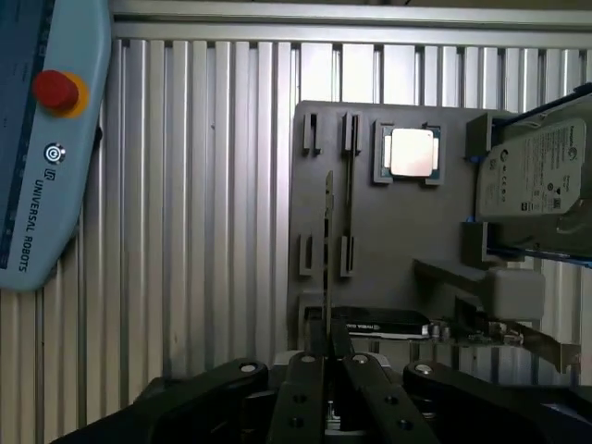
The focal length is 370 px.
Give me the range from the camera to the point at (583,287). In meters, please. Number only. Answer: 0.355
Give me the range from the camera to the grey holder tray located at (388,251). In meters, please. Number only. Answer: 0.340
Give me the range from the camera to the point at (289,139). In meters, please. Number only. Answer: 0.345
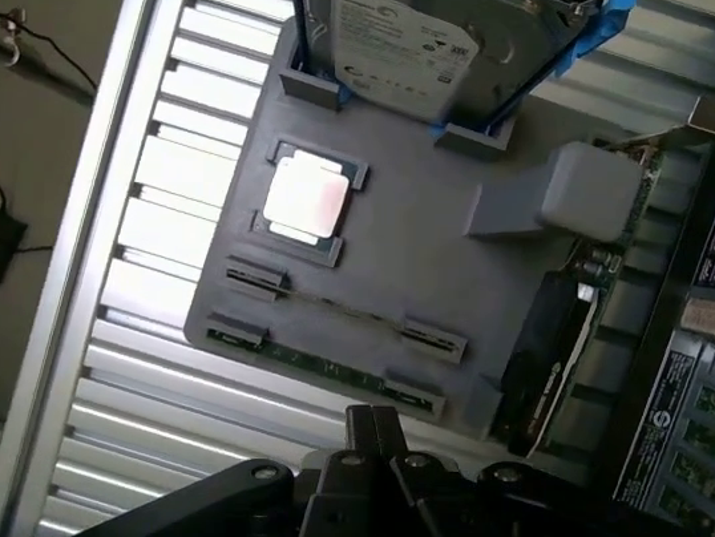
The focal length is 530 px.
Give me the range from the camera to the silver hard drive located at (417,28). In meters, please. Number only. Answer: 0.202
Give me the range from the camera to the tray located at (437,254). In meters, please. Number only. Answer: 0.317
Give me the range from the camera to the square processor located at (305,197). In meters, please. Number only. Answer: 0.299
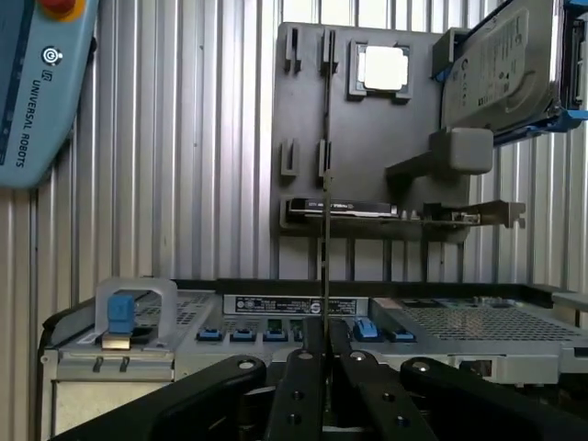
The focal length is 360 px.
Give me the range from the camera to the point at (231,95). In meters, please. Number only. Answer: 0.368
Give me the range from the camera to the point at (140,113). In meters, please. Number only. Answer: 0.361
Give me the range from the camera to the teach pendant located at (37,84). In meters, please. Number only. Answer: 0.317
